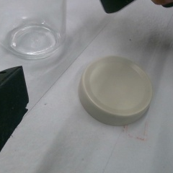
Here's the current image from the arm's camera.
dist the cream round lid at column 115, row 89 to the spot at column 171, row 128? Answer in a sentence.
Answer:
Taking depth into account, the cream round lid at column 115, row 89 and the spot at column 171, row 128 are 7.8 centimetres apart.
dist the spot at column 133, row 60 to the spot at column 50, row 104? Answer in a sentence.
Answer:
Taking depth into account, the spot at column 133, row 60 and the spot at column 50, row 104 are 13.1 centimetres apart.
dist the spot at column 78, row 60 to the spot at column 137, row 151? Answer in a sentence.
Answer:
Taking depth into account, the spot at column 78, row 60 and the spot at column 137, row 151 are 12.9 centimetres apart.
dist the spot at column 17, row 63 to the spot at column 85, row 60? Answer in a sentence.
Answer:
Taking depth into account, the spot at column 17, row 63 and the spot at column 85, row 60 are 8.4 centimetres apart.
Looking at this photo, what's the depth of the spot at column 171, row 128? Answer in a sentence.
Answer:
The spot at column 171, row 128 appears at a camera distance of 17.2 centimetres.
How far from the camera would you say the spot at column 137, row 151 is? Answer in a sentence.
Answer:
The distance from the camera to the spot at column 137, row 151 is 15.4 centimetres.
